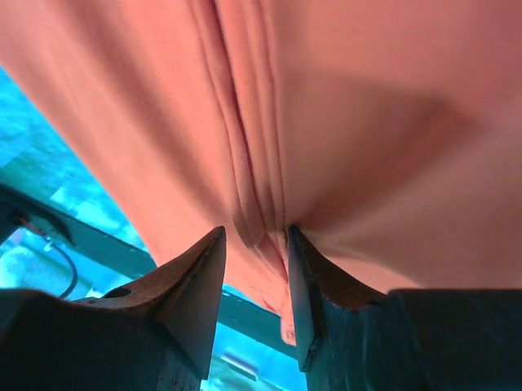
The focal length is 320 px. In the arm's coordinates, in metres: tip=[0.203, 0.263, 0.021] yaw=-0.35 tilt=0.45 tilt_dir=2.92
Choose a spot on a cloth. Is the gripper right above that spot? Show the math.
Cloth: pixel (357, 122)
Going straight down, the gripper lands at: (257, 231)
Gap right in the picture ~ 0.029 m
Gap up in the picture ~ 0.065 m
Picture right, in the arm's axes = (cos(yaw), sin(yaw)) = (cos(-0.35), sin(-0.35)) = (0.939, -0.343)
Picture up, in the arm's axes = (-sin(yaw), cos(yaw)) = (0.343, 0.939)
Move = gap right * picture right + gap up * picture up = 0.029 * (0.939, -0.343) + 0.065 * (0.343, 0.939) = (0.050, 0.051) m
New position = tip + move = (0.203, 0.263) + (0.050, 0.051) = (0.253, 0.314) m
Distance to move = sqrt(0.050**2 + 0.051**2) = 0.071 m
Lined up (within 0.02 m)? 0.071 >= 0.02, so no
